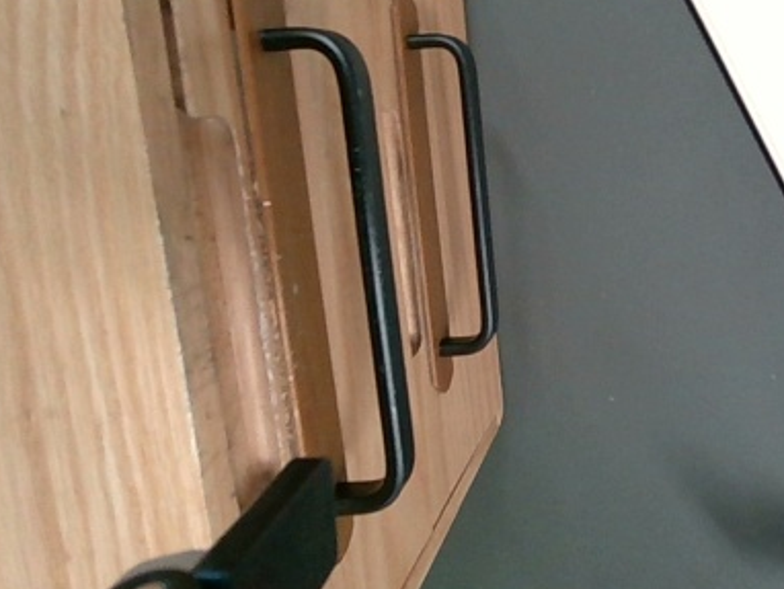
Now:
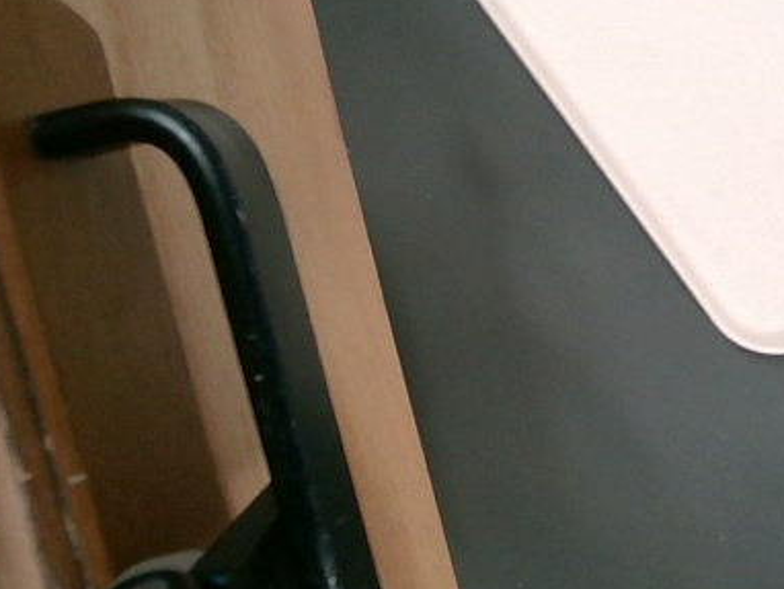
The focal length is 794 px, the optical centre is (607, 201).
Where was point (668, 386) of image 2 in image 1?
[754, 258]
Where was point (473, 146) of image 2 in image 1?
[637, 58]
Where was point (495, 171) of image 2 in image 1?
[651, 79]
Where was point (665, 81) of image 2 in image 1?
out of view
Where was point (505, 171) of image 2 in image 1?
[659, 80]
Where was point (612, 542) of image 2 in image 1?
[691, 371]
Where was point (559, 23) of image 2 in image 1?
out of view
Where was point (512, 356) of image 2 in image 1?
[639, 221]
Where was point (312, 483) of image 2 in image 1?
on the gripper
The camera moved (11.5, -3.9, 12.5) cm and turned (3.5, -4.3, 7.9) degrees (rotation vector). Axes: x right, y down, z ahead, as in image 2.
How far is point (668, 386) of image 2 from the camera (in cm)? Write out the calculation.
In image 1: (754, 258)
Lens distortion: small
Corrected for the turn = (754, 258) rotated by (-3.5, 4.3, -7.9) degrees = (827, 283)
Parallax in x = 827 - 668 = 159 px
Pixels from centre = 827 - 607 = 220 px
Depth = (focal length × move right - pixels from centre × move ahead) / parallax = (794 × 11.5 - 220 × 12.5) / 159 = (9131 - 2750) / 159 = 6381 / 159 = 40.1 cm
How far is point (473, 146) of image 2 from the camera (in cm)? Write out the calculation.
In image 1: (637, 58)
Lens distortion: small
Corrected for the turn = (637, 58) rotated by (-3.5, 4.3, -7.9) degrees = (680, 100)
Parallax in x = 680 - 473 = 207 px
Pixels from centre = 680 - 607 = 73 px
Depth = (focal length × move right - pixels from centre × move ahead) / parallax = (794 × 11.5 - 73 × 12.5) / 207 = (9131 - 912.5) / 207 = 8218.5 / 207 = 39.7 cm
